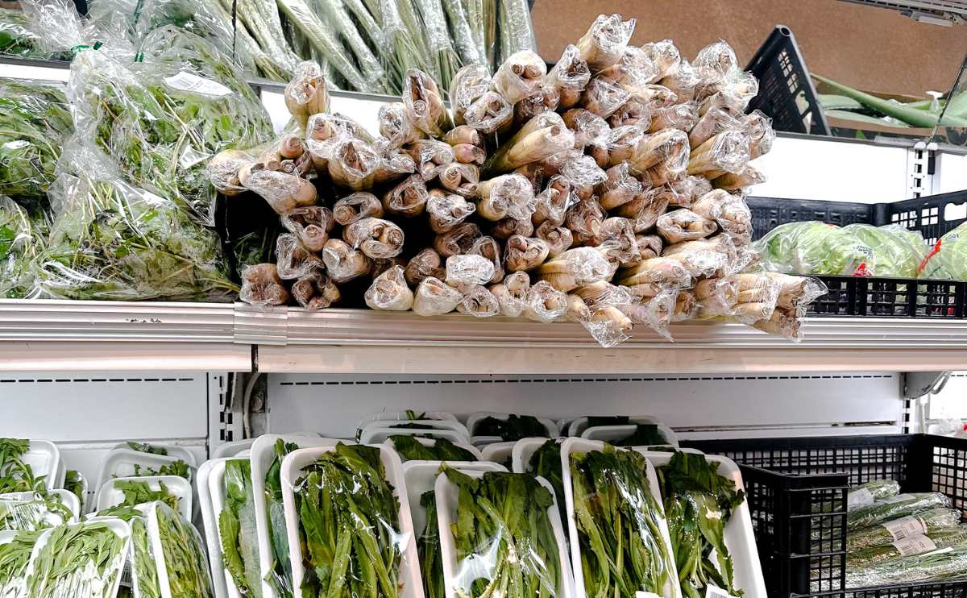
**The bagged leafy greens near x=618, y=525 — depth? Roughly is fine.**
Roughly 106 cm.

**Does the plastic wrapped bundle of herbs near x=168, y=114 measure wider than 46 cm across?**
Nope.

**Before the grasp: does the bagged leafy greens near x=618, y=525 fit within a 6 cm grip aperture?**
Nope.

**In this image, which is closer: the plastic wrapped bundle of herbs near x=168, y=114 or the black plastic crate near x=786, y=86?**
The plastic wrapped bundle of herbs.

